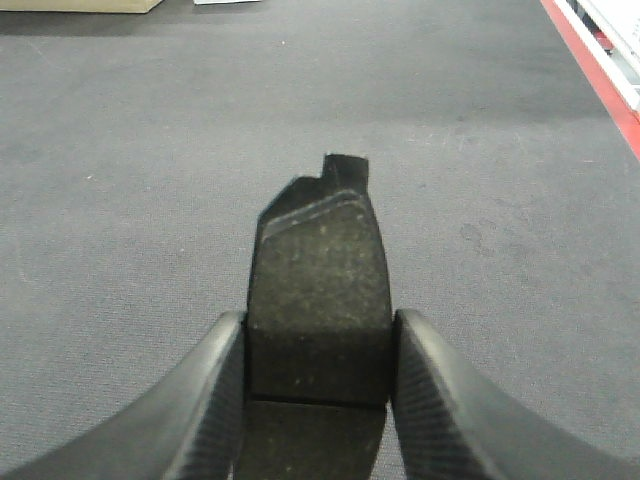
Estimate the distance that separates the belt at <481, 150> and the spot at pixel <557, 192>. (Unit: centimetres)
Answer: roughly 10.0 centimetres
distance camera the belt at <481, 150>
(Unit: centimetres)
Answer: 56.8 centimetres or so.
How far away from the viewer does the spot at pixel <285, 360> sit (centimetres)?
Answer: I'd say 11.4 centimetres.
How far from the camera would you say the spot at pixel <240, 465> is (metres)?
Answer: Roughly 0.119 metres from the viewpoint.
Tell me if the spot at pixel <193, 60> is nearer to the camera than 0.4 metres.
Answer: no
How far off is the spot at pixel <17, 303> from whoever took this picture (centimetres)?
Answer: 42.7 centimetres or so.
